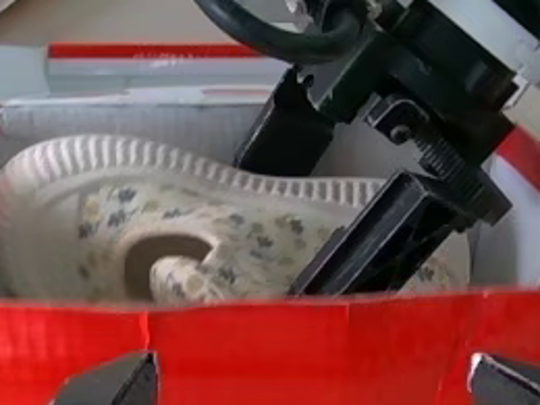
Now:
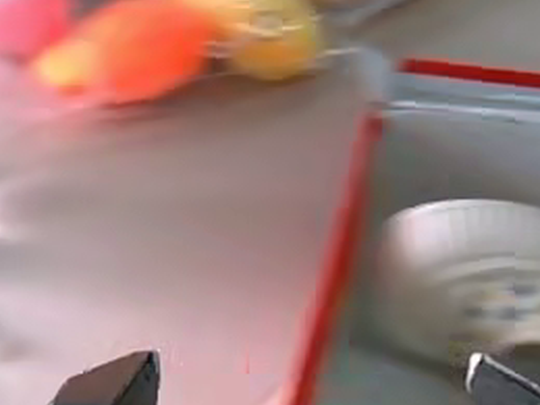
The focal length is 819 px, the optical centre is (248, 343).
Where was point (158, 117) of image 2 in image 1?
out of view
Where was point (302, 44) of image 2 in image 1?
out of view
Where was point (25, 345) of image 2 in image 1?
out of view
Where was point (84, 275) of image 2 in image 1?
out of view
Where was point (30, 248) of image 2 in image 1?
out of view
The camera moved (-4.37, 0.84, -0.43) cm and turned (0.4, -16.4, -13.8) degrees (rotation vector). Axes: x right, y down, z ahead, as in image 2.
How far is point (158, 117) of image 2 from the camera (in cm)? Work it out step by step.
Same point in image 1: out of view, so can't triangulate
Depth ≈ 37.6 cm
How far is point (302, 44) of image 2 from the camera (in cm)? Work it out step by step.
Same point in image 1: out of view, so can't triangulate
Depth ≈ 38.5 cm
